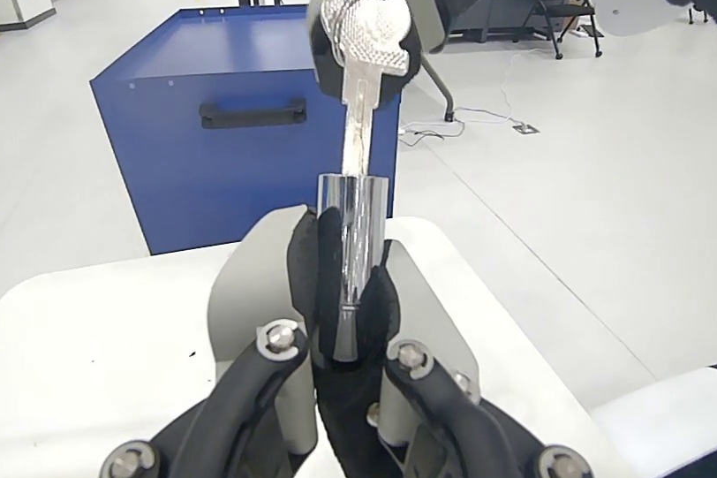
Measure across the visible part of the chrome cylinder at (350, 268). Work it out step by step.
True span ≈ 5.0 cm
Edges: (348, 361), (353, 176)
Span in the image = √((353 - 348)² + (361 - 176)²) = 185 px
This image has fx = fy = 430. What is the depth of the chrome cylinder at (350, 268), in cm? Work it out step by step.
Distance from the camera = focal length · true span / span in the image = 430 · 5.0 / 185 = 11.6 cm
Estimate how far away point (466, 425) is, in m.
0.08
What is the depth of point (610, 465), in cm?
34.7
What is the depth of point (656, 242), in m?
1.62
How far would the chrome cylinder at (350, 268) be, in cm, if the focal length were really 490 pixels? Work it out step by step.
Distance from the camera = focal length · true span / span in the image = 490 · 5.0 / 185 = 13.2 cm
